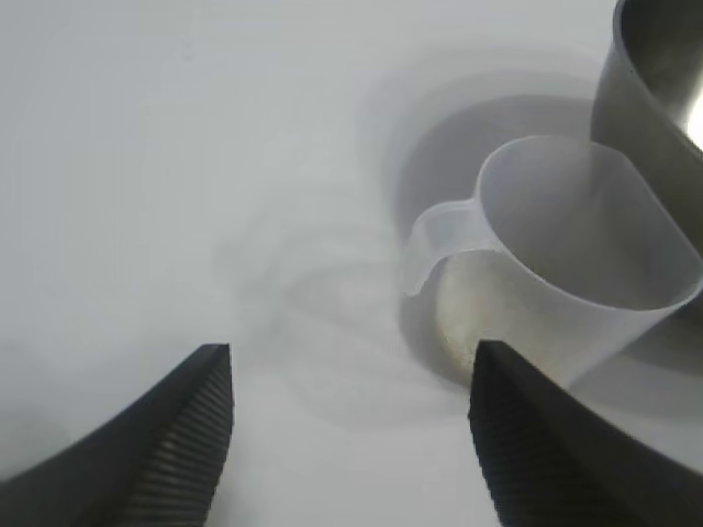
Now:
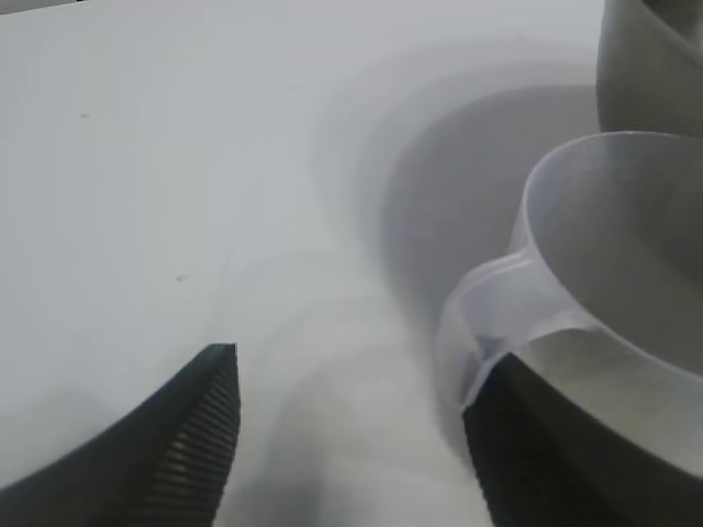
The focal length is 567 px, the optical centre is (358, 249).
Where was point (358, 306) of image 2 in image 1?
[365, 233]
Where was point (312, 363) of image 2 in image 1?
[322, 264]
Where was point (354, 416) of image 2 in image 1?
[343, 305]
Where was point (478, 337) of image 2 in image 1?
[431, 248]
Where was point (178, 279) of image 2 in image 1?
[236, 184]
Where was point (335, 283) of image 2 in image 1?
[352, 213]
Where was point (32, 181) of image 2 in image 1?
[137, 86]
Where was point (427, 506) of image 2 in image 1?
[380, 372]
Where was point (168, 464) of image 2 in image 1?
on the gripper
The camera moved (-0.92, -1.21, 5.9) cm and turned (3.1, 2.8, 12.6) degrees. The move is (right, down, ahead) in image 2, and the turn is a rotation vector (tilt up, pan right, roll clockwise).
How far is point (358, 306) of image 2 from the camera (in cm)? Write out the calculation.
Match in image 1: (365, 233)
Lens distortion: small
Corrected for the turn = (365, 233) rotated by (-3.1, -2.8, -12.6) degrees = (337, 265)
Disparity in y = 265 − 306 = -41 px
Pixels from centre = 265 − 249 = 16 px
Depth = (focal length × move down − pixels from centre × move ahead) ÷ disparity = (567 × (-1.21) − 16 × 5.9) ÷ (-41) = (-686.07 − 94.4) ÷ (-41) = -780.47 ÷ (-41) = 19.0 cm
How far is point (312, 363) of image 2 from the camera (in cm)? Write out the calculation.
Match in image 1: (322, 264)
Lens distortion: small
Corrected for the turn = (322, 264) rotated by (-3.1, -2.8, -12.6) degrees = (302, 305)
Disparity in y = 305 − 363 = -58 px
Pixels from centre = 305 − 249 = 56 px
Depth = (focal length × move down − pixels from centre × move ahead) ÷ disparity = (567 × (-1.21) − 56 × 5.9) ÷ (-58) = (-686.07 − 330.4) ÷ (-58) = -1016.47 ÷ (-58) = 17.5 cm
